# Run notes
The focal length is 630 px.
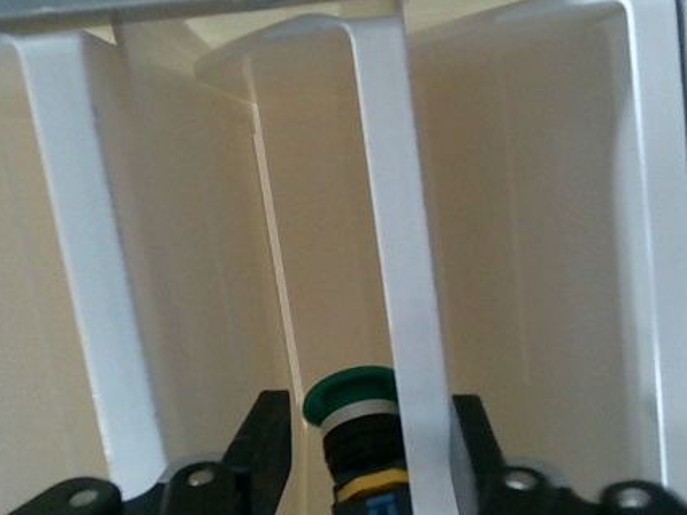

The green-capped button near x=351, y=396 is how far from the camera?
22.1cm
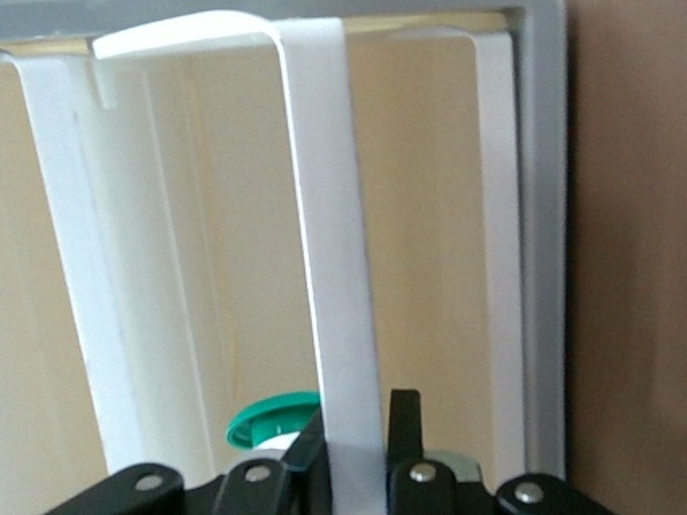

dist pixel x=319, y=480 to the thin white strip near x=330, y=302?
3.5cm
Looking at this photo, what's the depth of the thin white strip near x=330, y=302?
12.7cm
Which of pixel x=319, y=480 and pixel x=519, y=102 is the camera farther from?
pixel x=519, y=102
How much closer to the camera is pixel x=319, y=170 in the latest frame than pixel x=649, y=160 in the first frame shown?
2.5cm
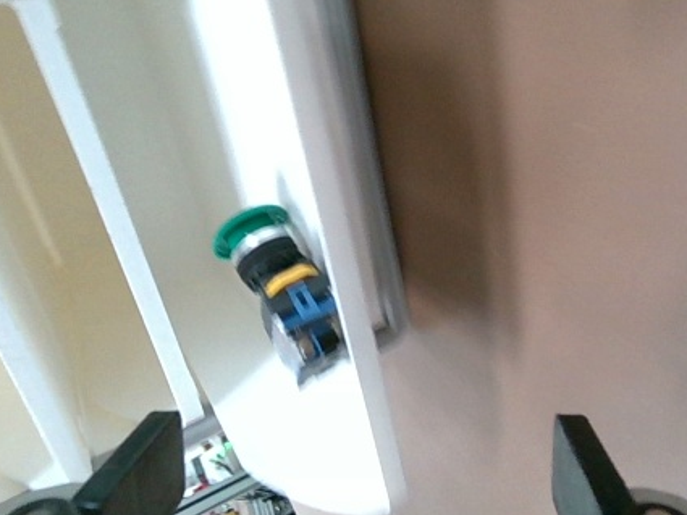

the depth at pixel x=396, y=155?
36.8cm
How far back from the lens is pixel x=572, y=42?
20.9cm
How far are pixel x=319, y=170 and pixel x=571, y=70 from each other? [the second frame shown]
11.9cm
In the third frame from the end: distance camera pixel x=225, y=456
13.4cm
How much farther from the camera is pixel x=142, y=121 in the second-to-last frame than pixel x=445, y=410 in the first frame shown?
3.7cm
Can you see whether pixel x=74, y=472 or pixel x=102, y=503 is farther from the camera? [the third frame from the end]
pixel x=74, y=472
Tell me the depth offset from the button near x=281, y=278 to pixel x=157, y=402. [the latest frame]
6.7cm
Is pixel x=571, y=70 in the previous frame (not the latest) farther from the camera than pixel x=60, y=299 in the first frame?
no
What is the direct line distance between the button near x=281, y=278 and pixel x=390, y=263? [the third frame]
9.4cm
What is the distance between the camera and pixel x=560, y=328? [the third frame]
28.0cm
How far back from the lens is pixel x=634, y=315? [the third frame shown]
23.3cm
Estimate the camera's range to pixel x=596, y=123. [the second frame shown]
18.6cm
